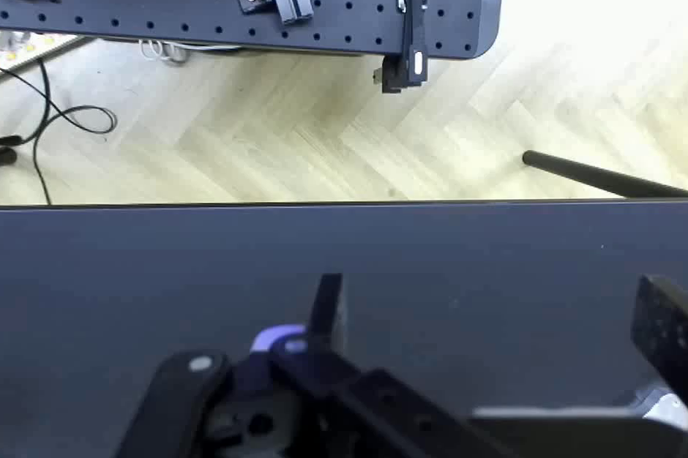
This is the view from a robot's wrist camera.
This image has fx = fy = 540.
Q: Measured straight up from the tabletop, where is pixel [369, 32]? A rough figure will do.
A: approximately 35 mm
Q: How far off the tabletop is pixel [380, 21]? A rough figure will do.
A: approximately 36 mm
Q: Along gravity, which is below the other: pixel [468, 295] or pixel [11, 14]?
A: pixel [468, 295]
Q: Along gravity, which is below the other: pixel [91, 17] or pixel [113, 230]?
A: pixel [113, 230]
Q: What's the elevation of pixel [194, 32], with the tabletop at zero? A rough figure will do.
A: approximately 36 mm
